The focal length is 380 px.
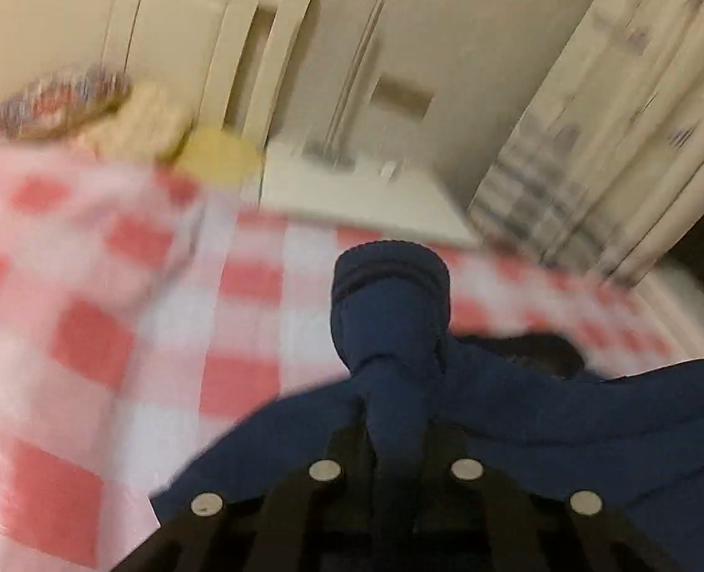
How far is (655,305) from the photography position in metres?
0.567

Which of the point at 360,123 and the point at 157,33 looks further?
the point at 360,123

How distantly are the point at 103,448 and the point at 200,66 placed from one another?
931 millimetres

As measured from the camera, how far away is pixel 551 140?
794 mm

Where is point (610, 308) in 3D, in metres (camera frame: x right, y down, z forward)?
(0.438, 0.036, 0.543)

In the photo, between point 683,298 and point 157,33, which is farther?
point 157,33

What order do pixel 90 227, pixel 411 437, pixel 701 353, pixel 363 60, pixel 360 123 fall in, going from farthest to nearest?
pixel 360 123 > pixel 363 60 > pixel 701 353 > pixel 90 227 > pixel 411 437

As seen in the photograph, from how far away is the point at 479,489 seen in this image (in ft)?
0.227

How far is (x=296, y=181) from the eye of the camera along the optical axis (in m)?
0.821

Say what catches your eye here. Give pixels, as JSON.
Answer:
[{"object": "jacket", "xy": [583, 426]}, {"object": "checked bedcover", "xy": [56, 296]}]

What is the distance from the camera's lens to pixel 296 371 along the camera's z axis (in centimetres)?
28.0

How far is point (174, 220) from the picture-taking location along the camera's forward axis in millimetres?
334

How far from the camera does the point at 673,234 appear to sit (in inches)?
20.16

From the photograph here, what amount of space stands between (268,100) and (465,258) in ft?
2.309

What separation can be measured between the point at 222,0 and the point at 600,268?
1.035 meters

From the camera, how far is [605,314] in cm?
51.8

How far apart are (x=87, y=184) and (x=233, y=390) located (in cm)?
23.5

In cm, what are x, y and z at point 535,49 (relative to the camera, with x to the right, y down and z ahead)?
(52.5, -72.6, 89.4)
